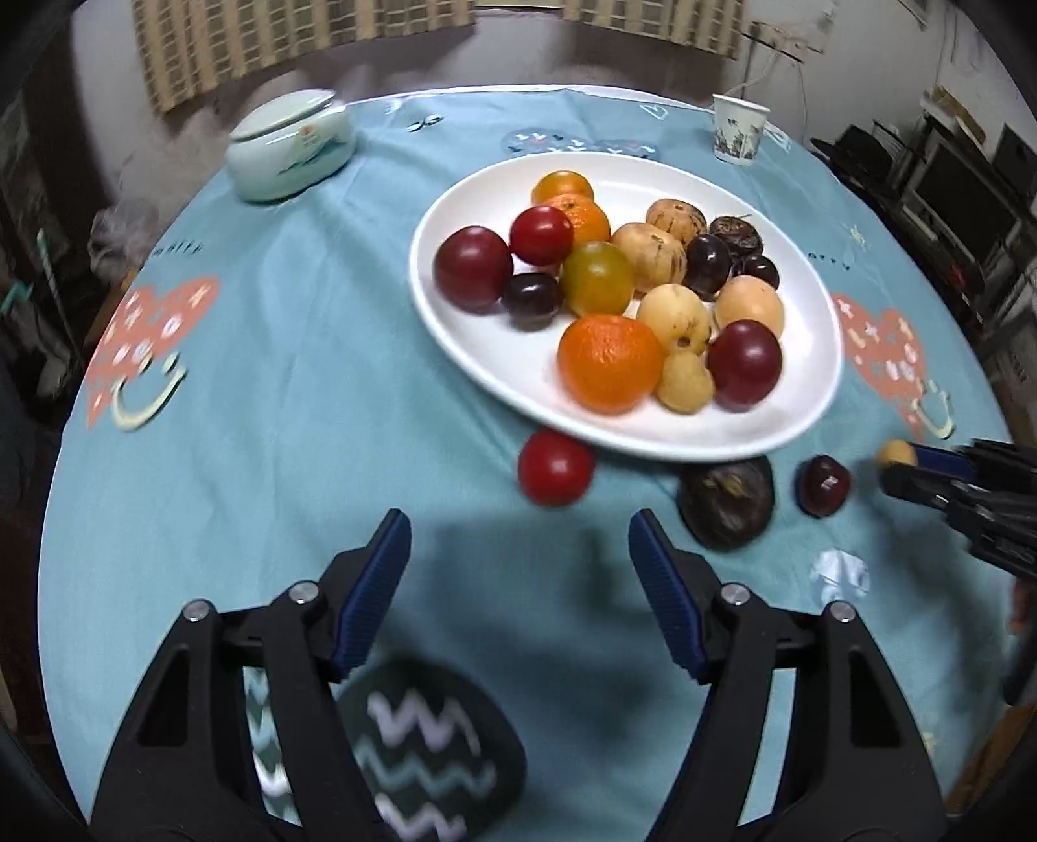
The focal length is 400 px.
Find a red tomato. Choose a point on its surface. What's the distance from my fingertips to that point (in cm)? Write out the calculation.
Where the fingertips would meet: pixel (517, 515), depth ≈ 13.1 cm
Red tomato: pixel (556, 466), depth ≈ 14.5 cm
Forward = object depth - fingertip depth = 14.5 - 13.1 = 1.4 cm
Right of the fingertips ≈ 1.4 cm
Down from the fingertips ≈ -1.5 cm
Total distance = sqrt(forward^2 + right^2 + down^2) = sqrt(1.4^2 + 1.4^2 + (-1.5)^2) = 2.5 cm
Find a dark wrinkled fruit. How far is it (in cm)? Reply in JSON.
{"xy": [725, 504], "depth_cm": 14.1}
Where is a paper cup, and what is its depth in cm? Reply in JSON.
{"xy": [739, 121], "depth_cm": 30.8}
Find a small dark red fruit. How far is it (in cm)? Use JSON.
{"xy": [473, 264], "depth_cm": 17.5}
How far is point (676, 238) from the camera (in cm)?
21.2
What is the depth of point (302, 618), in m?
0.065
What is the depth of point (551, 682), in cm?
12.1
